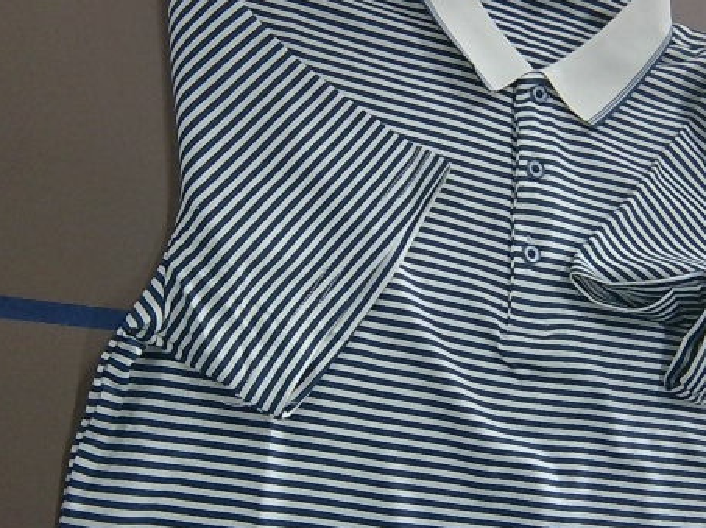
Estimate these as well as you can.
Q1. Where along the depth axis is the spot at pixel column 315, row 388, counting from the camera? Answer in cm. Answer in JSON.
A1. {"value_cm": 35.9}

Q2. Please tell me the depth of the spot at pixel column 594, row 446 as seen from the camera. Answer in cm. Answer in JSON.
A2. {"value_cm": 39.0}

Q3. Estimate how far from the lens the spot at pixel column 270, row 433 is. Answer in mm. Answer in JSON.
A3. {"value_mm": 347}

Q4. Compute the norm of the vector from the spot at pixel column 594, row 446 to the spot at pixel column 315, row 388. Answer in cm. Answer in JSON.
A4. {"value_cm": 16.0}

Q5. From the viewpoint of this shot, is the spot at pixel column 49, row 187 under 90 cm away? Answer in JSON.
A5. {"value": true}

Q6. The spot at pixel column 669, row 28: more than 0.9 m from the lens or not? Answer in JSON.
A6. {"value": false}

